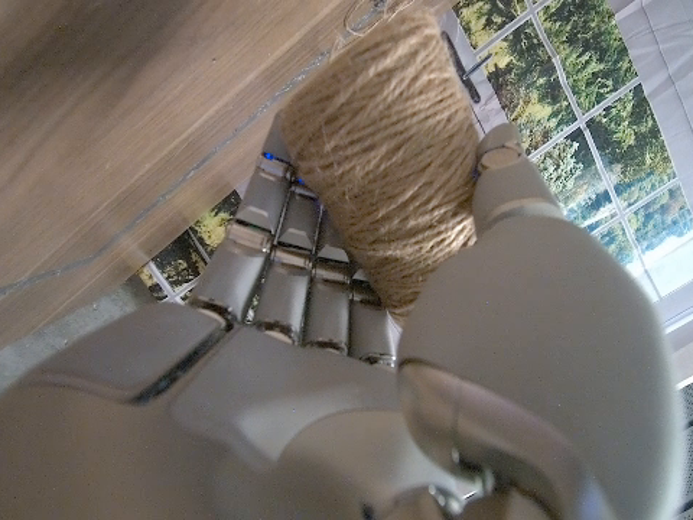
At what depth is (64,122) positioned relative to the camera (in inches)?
7.05

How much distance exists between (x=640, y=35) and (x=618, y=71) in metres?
0.06

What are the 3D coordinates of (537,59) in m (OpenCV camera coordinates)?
(0.343, -0.330, 0.559)

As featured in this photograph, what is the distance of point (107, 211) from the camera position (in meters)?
0.32

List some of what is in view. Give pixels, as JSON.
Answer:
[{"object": "thread spool", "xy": [387, 152]}]

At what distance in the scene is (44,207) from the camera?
23.7 cm

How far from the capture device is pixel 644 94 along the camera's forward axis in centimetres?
56.0

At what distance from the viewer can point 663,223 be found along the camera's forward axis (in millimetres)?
604

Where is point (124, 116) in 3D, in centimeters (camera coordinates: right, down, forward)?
(-13.3, -8.0, 20.8)

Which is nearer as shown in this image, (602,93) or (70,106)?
(70,106)

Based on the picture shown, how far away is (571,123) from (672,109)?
0.19m

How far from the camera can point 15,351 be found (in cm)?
50.7

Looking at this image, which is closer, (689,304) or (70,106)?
(70,106)

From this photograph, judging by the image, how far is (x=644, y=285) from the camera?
24.95 inches

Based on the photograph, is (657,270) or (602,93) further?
(657,270)

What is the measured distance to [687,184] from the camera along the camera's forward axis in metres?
0.59

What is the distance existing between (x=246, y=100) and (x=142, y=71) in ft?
0.44

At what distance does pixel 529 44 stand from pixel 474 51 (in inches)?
3.87
